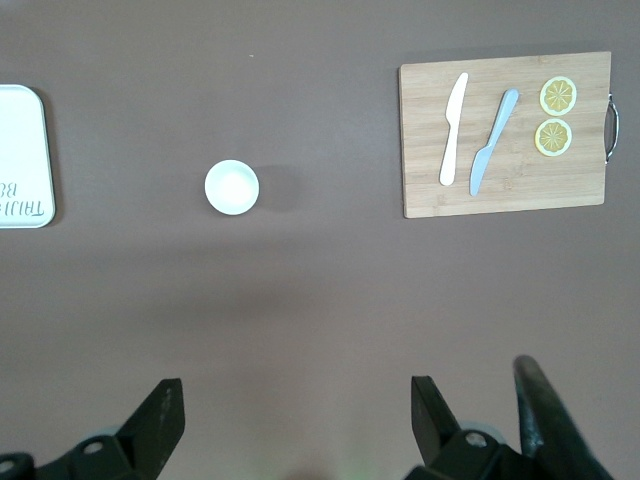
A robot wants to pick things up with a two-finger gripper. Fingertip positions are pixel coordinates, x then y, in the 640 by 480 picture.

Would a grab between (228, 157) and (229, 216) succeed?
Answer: Yes

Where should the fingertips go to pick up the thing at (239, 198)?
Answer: [[233, 156], [237, 217]]

